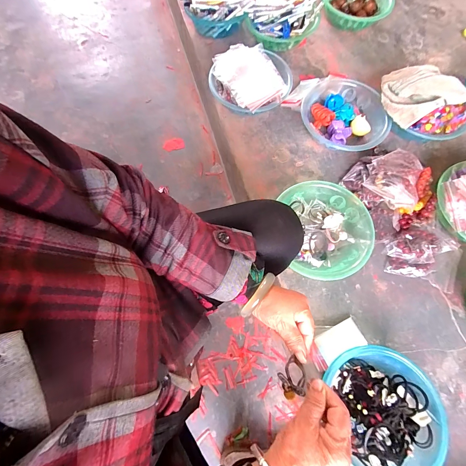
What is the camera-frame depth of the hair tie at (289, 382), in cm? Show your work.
Edge pixels: (290, 356), (303, 396)
True size parallel to the image plane ≈ 6.0 cm
Apparent size = √((303 - 290)² + (396 - 356)²) = 42 px
Focal length ≈ 260 px
Distance = focal length × true size / apparent size = 260 × 6.0 / 42 = 37.1 cm
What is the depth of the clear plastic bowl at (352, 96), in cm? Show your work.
Edge pixels: (300, 115), (388, 115)
True size parallel to the image plane ≈ 25.0 cm
Apparent size = 388 - 300 = 88 px
Distance = focal length × true size / apparent size = 260 × 25.0 / 88 = 73.9 cm
